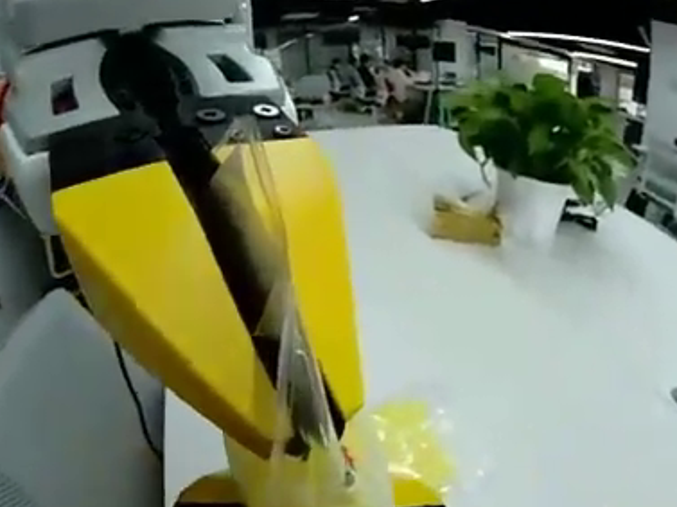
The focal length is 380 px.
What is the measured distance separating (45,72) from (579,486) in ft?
1.443

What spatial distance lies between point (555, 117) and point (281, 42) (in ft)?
17.635

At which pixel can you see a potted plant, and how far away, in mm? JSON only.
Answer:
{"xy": [543, 137], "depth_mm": 524}

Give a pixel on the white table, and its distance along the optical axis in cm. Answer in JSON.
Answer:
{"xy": [597, 380], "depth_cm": 36.5}

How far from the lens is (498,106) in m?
0.604

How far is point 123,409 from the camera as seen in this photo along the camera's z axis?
307 millimetres

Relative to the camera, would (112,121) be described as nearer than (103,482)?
Yes

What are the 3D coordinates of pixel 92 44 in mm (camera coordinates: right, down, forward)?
(-73, -68, 86)

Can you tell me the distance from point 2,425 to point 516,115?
30.45 inches

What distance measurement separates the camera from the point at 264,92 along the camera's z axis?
92mm

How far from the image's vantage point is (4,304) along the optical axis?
1.340 m

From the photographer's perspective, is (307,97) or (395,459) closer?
(395,459)

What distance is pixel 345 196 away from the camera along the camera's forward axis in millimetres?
898

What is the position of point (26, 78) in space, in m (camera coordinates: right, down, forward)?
(-0.082, -0.052, 0.069)

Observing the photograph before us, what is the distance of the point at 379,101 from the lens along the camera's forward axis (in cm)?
517.0

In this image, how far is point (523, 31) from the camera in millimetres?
4504

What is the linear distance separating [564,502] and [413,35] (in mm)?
5798

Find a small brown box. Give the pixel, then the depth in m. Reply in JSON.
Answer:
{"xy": [465, 218], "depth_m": 0.655}

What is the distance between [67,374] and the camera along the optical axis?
260mm

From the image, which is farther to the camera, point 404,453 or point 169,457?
point 169,457
